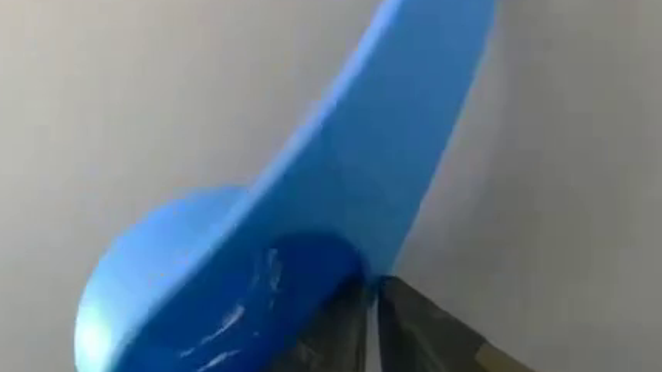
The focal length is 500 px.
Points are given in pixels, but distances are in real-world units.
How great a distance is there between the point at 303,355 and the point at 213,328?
0.107 feet

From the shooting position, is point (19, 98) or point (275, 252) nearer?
point (275, 252)

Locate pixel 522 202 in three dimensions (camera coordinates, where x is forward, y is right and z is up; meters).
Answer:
(0.122, 0.046, -0.004)

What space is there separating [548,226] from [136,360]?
96 millimetres

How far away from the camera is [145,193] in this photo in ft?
0.48

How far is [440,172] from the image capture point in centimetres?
12.6

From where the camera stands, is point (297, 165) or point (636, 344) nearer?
point (297, 165)

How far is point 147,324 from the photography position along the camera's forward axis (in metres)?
0.09

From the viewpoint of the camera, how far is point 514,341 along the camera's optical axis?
0.12 meters

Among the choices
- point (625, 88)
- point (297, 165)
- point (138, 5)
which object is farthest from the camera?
point (138, 5)

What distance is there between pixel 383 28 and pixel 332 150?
0.03 meters

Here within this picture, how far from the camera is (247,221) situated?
9.3 cm

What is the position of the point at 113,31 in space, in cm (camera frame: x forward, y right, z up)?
(14.5, -6.3, 4.5)

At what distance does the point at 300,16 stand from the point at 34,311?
0.13 m

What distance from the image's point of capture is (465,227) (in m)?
0.13

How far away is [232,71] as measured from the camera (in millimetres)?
137

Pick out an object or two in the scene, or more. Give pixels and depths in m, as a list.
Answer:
- blue measuring cup (213, 290): 0.094 m

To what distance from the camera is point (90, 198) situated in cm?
15.2
